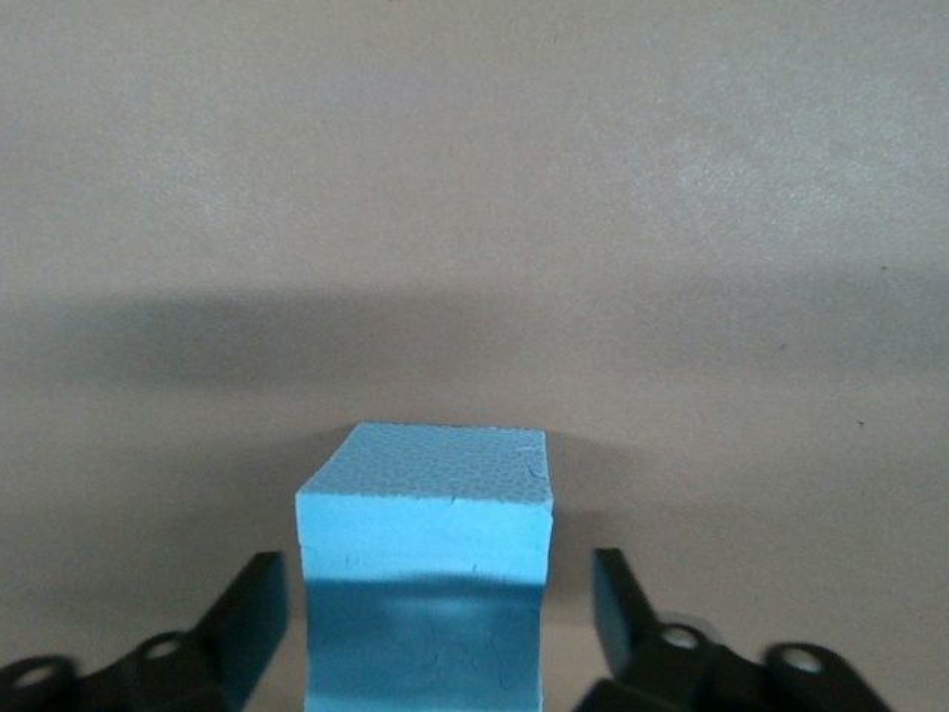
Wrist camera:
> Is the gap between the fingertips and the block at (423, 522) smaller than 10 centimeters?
yes
